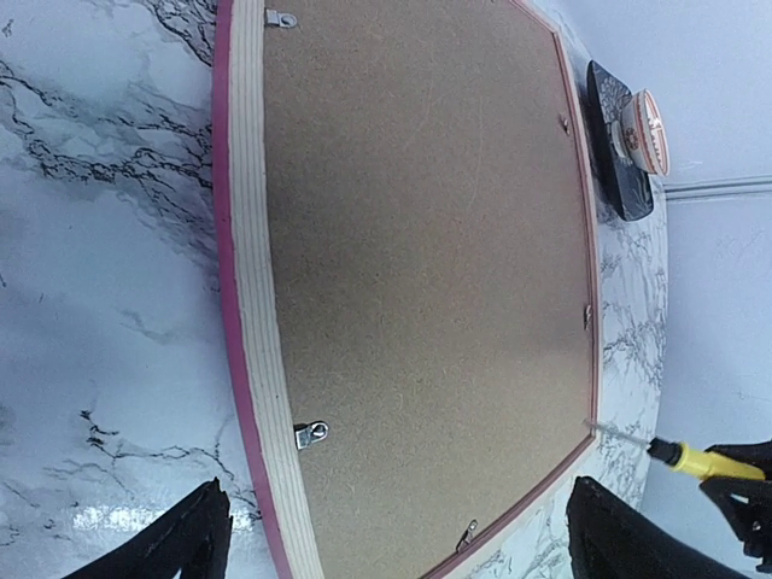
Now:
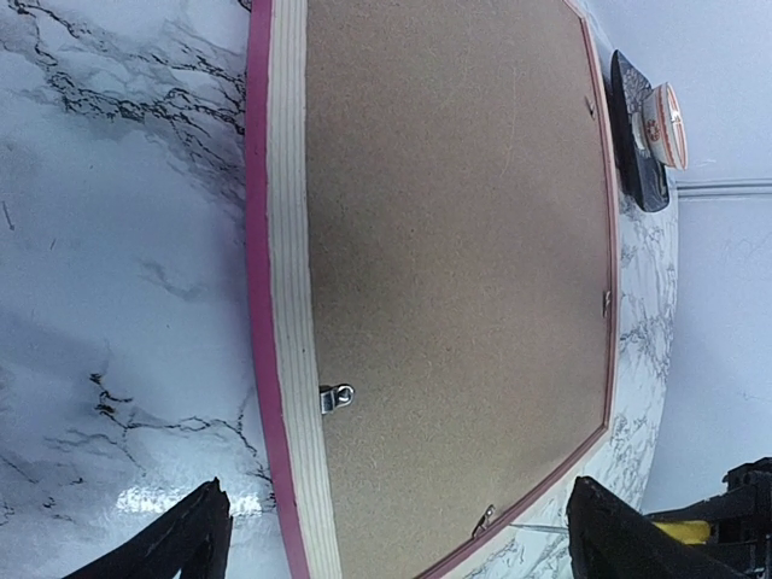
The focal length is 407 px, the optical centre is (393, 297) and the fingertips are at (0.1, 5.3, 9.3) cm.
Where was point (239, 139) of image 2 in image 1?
[203, 192]
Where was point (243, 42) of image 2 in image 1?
[203, 97]
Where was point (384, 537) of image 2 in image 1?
[366, 555]
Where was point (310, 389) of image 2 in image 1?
[285, 429]
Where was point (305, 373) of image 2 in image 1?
[280, 416]
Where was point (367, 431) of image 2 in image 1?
[343, 461]
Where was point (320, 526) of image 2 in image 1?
[303, 548]
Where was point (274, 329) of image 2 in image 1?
[248, 377]
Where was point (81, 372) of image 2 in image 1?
[72, 409]
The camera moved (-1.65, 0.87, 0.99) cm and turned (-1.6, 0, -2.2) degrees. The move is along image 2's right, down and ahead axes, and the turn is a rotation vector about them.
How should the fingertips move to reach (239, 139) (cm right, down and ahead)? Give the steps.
Match in image 1: (203, 192)
Lens distortion: too large to triangulate
Depth ~ 12.8 cm
Right of the camera ~ -5.4 cm
Down from the camera ~ -5.5 cm
Offset = (right, down, depth) - fingertips = (-5.4, -5.5, 12.8) - (0.1, 5.3, 9.3) = (-5.5, -10.8, 3.5) cm
Between the fingers? no
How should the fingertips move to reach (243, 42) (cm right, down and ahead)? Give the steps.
Match in image 1: (203, 97)
Lens distortion: too large to triangulate
Depth ~ 12.3 cm
Right of the camera ~ -5.6 cm
Down from the camera ~ -9.4 cm
Offset = (right, down, depth) - fingertips = (-5.6, -9.4, 12.3) - (0.1, 5.3, 9.3) = (-5.7, -14.7, 3.0) cm
Between the fingers? no
